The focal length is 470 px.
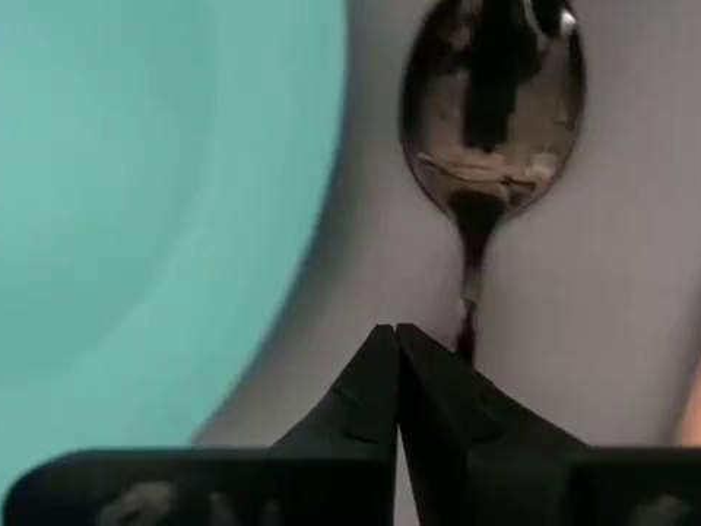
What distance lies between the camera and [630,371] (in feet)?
0.347

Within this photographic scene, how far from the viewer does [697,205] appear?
105mm

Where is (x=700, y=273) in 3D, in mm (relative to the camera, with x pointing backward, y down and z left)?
(-103, 2, -78)

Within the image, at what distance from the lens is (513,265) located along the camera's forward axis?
4.50 inches

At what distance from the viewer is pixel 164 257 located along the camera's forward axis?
13.2cm

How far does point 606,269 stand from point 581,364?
2.3 cm

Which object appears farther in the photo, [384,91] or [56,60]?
[56,60]

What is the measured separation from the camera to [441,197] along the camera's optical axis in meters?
0.113

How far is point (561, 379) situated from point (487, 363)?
0.056 ft

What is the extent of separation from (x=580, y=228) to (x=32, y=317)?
16.1 cm

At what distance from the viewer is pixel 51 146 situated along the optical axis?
0.498 feet

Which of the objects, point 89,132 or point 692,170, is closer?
point 692,170

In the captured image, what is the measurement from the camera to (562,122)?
0.350 ft

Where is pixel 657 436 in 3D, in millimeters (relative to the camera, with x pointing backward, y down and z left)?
(-103, 38, -68)

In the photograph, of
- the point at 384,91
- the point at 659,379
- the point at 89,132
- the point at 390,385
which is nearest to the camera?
the point at 390,385

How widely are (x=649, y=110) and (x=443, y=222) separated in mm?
54

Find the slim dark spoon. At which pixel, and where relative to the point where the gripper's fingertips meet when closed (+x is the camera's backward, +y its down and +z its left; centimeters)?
(489, 108), offset (0.0, -5.4, -2.1)

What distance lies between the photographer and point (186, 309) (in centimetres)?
12.3
